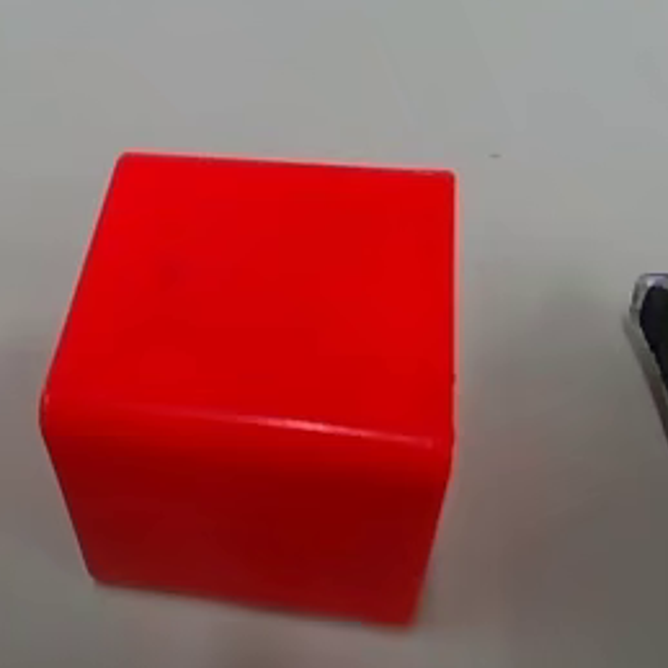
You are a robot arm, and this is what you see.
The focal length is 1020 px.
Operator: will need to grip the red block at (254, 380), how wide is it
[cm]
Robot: Approximately 3.1 cm
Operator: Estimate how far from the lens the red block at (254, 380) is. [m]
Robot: Approximately 0.075 m
